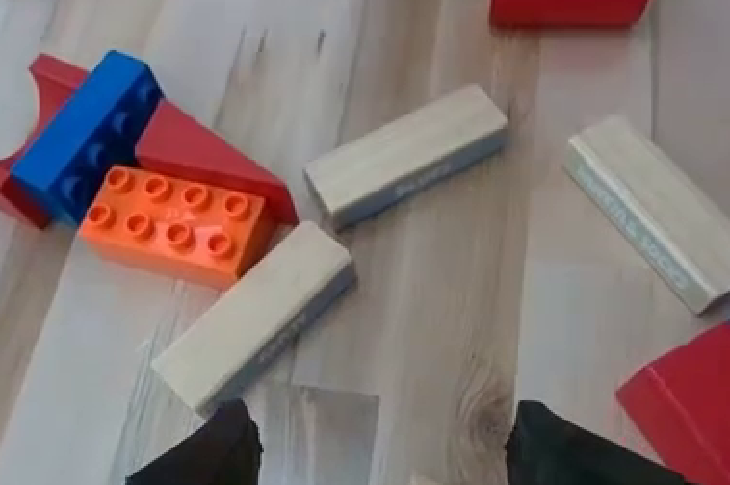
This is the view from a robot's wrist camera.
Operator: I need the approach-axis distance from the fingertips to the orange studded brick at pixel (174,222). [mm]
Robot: approximately 125 mm
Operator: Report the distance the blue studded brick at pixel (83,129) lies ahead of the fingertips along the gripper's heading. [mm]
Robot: approximately 146 mm
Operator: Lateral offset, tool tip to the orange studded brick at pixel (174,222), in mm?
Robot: 64 mm left
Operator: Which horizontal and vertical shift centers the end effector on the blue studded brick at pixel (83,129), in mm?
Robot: 100 mm left, 46 mm up
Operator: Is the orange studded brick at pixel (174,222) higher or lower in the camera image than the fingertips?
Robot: higher
